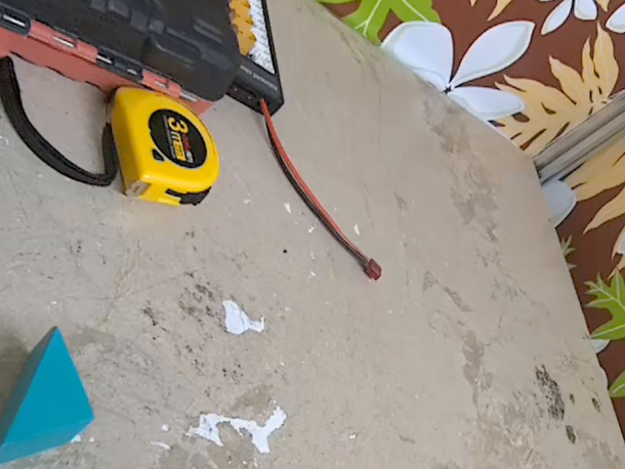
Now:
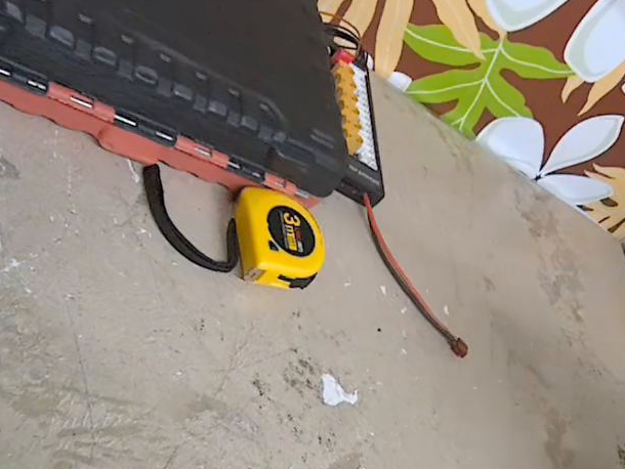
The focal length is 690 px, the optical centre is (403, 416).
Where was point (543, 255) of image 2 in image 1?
[456, 172]
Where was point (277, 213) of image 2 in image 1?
[160, 118]
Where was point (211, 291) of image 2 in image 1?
[87, 207]
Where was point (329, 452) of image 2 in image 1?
[235, 385]
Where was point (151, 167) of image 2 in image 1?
[1, 60]
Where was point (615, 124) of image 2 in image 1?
[525, 31]
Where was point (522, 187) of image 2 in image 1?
[432, 100]
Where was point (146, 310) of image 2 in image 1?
[7, 230]
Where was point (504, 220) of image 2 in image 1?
[415, 134]
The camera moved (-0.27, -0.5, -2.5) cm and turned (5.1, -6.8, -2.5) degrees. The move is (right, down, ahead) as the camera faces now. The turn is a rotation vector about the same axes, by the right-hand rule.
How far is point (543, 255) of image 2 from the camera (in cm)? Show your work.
Same point in image 1: (456, 172)
Lens distortion: small, but non-square pixels can throw off triangulation
Depth by eye ≈ 74.8 cm
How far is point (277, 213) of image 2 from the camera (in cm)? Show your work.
Same point in image 1: (160, 118)
Lens distortion: small, but non-square pixels can throw off triangulation
Depth by eye ≈ 43.1 cm
